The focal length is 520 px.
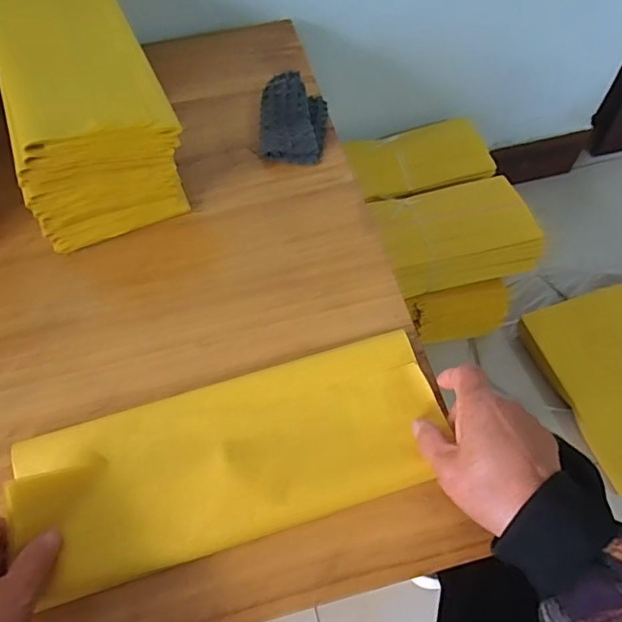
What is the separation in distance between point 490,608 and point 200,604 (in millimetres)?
200

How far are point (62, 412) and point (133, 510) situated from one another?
0.108 meters

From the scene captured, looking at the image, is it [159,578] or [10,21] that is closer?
[159,578]

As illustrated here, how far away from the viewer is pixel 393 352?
420 mm

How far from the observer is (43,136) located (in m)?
0.396

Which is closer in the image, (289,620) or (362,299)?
(362,299)

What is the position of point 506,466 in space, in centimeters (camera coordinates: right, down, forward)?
(11.7, 9.3, 31.1)

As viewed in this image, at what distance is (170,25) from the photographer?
0.639m

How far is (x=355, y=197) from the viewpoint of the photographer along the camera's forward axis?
507 mm

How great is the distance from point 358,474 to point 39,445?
245mm

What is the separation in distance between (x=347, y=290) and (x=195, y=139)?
0.860 feet

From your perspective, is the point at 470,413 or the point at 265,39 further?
the point at 265,39

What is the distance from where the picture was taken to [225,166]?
55.5 centimetres

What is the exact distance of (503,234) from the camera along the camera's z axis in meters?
0.749

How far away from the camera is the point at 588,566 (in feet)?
0.890

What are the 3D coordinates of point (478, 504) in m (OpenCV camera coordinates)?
(0.102, 0.118, 0.317)

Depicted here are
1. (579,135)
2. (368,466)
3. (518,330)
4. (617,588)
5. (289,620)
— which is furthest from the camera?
(579,135)

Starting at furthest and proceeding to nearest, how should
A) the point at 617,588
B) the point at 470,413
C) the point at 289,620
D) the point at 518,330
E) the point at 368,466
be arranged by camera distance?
the point at 518,330 > the point at 289,620 > the point at 368,466 > the point at 470,413 > the point at 617,588

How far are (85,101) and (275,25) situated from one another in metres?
0.328

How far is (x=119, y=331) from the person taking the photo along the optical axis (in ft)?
1.499

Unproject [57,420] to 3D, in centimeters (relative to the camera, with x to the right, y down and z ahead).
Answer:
(-20.1, 8.7, 41.0)

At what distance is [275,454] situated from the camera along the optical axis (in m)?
0.379

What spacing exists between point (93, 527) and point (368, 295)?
0.280m
